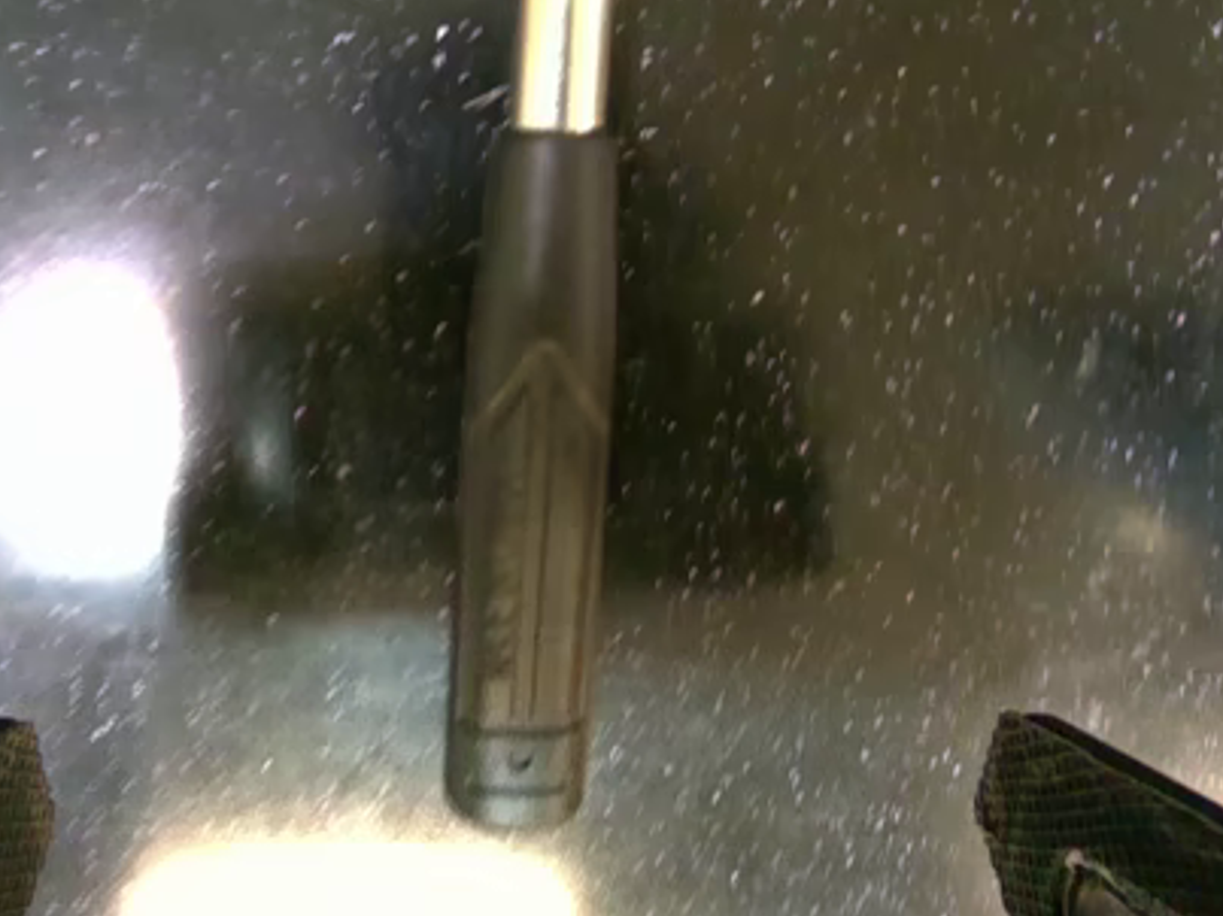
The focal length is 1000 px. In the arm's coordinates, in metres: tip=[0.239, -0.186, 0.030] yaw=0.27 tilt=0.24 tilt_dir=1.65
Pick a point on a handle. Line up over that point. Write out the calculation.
Handle: pixel (535, 541)
Where the gripper would land: (514, 667)
Offset right in the picture ≈ 0.002 m
Offset up in the picture ≈ 0.015 m
Picture right, in the arm's axes = (cos(yaw), sin(yaw)) = (cos(0.27), sin(0.27)) = (0.964, 0.267)
Picture up, in the arm's axes = (-sin(yaw), cos(yaw)) = (-0.267, 0.964)
Move = offset right · picture right + offset up · picture up = 0.002 · (0.964, 0.267) + 0.015 · (-0.267, 0.964) = (-0.002, 0.015) m
Target = tip + move = (0.239, -0.186) + (-0.002, 0.015) = (0.237, -0.171) m
Length of the move = √((-0.002)² + 0.015²) = 0.015 m
Already lined up (within 0.02 m)? 0.015 < 0.02, so yes
